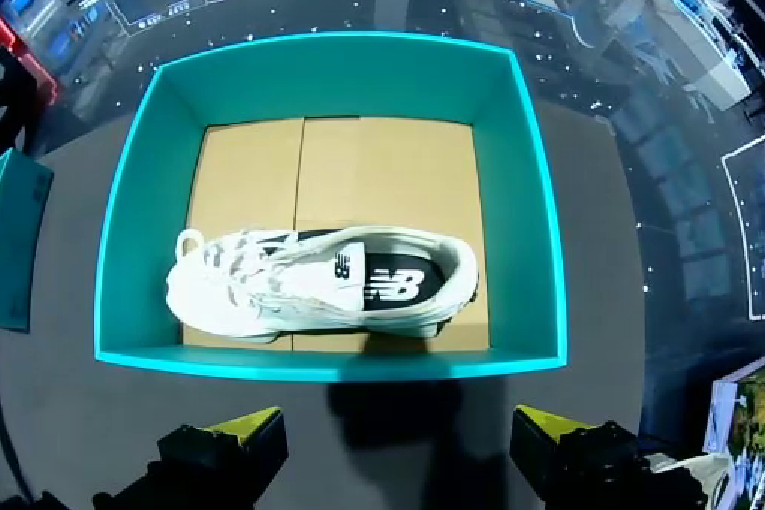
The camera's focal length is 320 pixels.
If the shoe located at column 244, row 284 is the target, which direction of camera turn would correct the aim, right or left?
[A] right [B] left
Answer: [B] left
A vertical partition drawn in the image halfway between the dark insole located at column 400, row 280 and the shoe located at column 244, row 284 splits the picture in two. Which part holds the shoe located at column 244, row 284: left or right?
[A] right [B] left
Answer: [B] left
